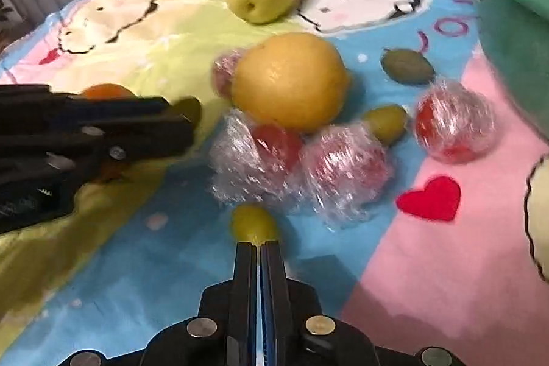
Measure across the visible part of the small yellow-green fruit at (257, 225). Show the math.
True span ≈ 1.9 cm
Edge pixels: (231, 225), (276, 225)
Apparent span = 276 - 231 = 45 px
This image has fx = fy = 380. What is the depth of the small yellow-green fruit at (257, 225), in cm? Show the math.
Distance from the camera = focal length * true span / apparent span = 380 * 1.9 / 45 = 16.0 cm
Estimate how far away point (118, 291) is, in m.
0.159
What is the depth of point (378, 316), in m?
0.119
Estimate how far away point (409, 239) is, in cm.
13.5
